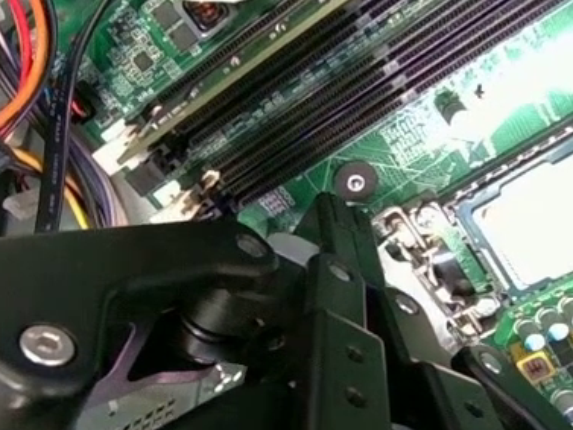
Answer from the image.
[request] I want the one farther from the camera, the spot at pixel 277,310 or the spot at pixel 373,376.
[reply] The spot at pixel 277,310
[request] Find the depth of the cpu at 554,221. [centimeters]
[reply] 16.3 cm
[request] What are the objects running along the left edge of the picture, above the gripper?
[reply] They are cables of several colours, including black, orange, red and yellow.
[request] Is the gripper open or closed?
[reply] It appears to be closed.
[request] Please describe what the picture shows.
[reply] A black robotic gripper is positioned over a green computer motherboard with memory slots, a processor with a bright metallic top, and bundled coloured cables.
